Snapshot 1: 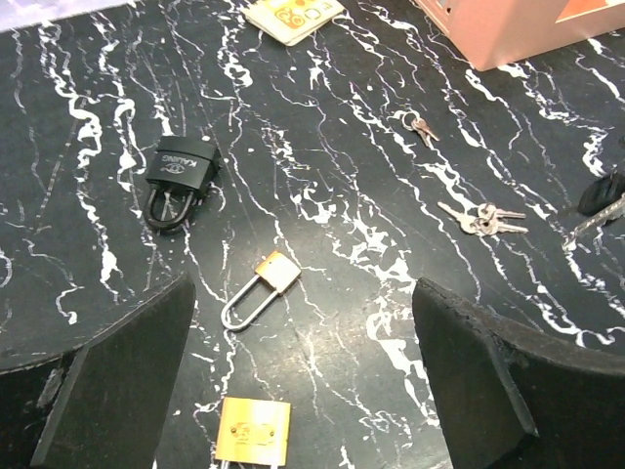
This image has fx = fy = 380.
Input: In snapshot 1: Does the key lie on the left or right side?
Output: right
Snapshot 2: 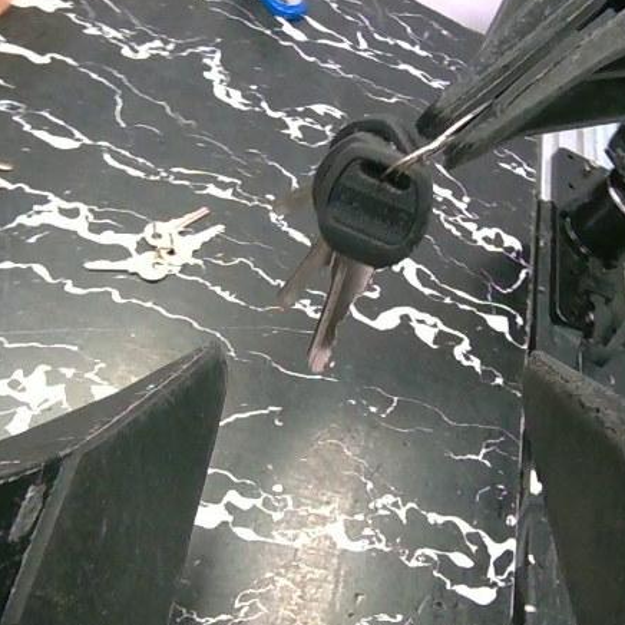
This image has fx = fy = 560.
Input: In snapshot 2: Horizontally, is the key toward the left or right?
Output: left
